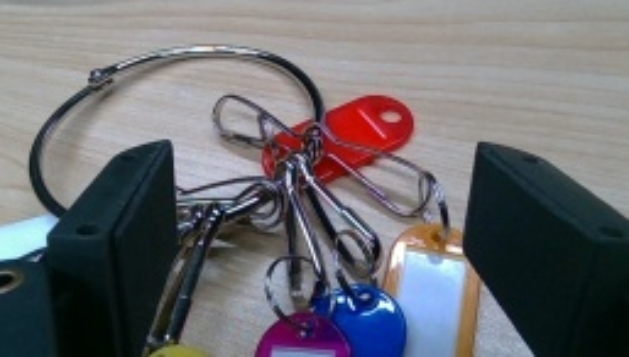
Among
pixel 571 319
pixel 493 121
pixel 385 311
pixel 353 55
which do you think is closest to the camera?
pixel 571 319

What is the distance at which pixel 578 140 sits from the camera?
0.508ft

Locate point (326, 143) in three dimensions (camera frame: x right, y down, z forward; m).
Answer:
(0.003, -0.010, 0.151)

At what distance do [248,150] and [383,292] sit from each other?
0.061 m

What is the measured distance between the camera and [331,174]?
0.483 feet

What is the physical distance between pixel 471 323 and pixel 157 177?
7.7 centimetres

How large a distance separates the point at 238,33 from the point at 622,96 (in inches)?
5.02

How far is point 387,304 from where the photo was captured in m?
0.121

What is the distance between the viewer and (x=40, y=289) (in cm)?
6.2

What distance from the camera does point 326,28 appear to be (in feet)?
0.633

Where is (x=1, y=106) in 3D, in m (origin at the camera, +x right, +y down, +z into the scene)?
(-0.111, -0.026, 0.180)

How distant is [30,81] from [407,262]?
149 millimetres

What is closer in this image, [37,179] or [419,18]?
[37,179]

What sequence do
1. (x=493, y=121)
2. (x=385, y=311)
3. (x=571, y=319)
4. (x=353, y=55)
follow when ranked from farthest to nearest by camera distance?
1. (x=353, y=55)
2. (x=493, y=121)
3. (x=385, y=311)
4. (x=571, y=319)

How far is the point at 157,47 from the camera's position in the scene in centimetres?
19.3

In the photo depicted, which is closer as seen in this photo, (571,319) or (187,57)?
(571,319)

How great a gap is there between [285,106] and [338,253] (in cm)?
5.9

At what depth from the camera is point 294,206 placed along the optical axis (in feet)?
0.438

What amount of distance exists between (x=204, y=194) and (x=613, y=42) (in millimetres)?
141

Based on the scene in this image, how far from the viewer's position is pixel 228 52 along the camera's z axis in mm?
186

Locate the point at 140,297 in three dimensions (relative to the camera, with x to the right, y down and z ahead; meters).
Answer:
(-0.025, 0.017, 0.076)

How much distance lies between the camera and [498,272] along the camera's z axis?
0.087m

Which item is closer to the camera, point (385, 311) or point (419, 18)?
point (385, 311)
